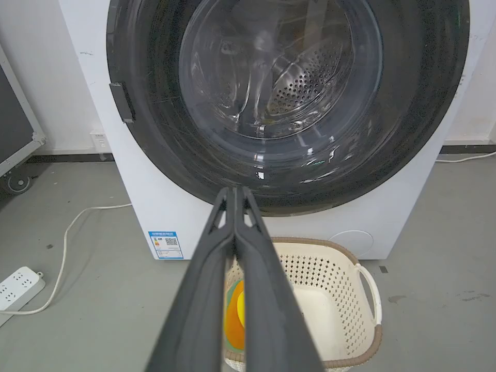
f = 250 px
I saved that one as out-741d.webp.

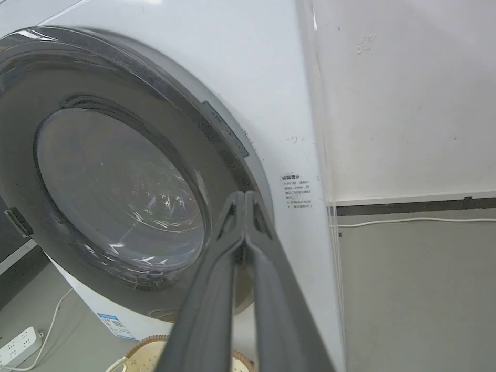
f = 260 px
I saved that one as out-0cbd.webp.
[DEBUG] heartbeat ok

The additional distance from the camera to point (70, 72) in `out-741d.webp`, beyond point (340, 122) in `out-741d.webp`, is 451 millimetres.
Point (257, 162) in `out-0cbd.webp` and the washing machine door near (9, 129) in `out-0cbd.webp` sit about 356 millimetres from each other.
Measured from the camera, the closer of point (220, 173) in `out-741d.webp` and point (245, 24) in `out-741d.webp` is point (245, 24) in `out-741d.webp`.
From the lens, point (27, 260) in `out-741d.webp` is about 729 millimetres away.
